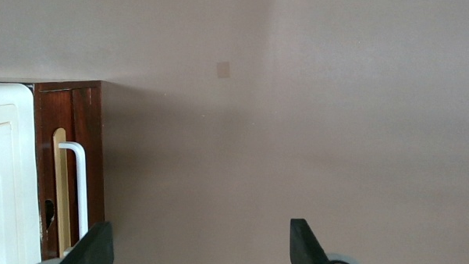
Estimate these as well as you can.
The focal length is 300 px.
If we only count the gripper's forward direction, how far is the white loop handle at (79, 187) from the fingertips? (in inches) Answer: 10.2
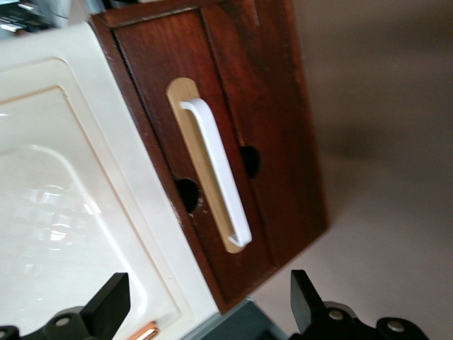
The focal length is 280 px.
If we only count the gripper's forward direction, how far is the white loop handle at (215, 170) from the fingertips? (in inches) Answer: 4.2
